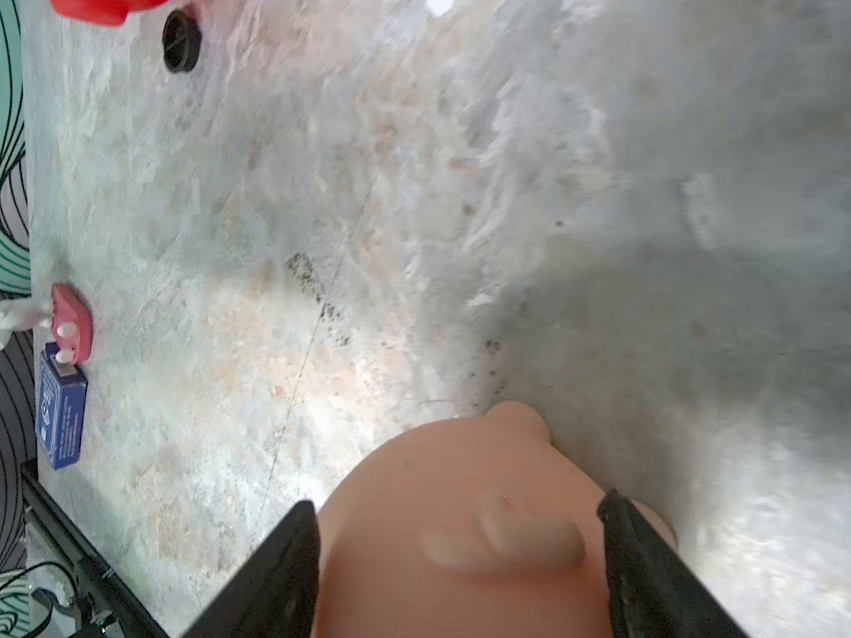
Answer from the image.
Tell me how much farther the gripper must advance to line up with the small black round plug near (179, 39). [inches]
10 in
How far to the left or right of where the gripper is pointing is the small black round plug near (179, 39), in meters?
left 0.17 m
